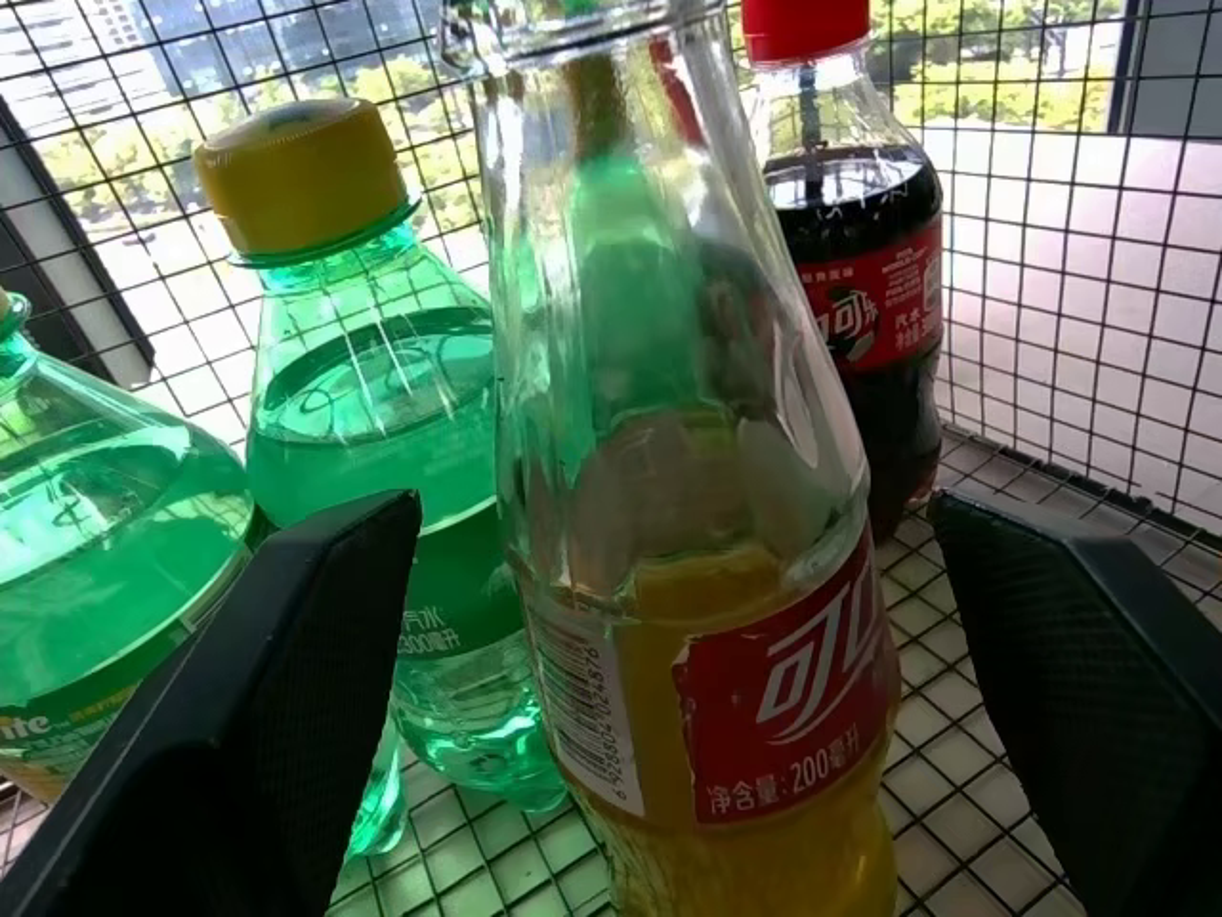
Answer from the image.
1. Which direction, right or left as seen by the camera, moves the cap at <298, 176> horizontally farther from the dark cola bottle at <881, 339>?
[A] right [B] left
B
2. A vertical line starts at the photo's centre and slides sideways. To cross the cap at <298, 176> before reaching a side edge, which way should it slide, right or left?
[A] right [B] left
B
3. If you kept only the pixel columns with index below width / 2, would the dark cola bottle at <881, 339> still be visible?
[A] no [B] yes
A
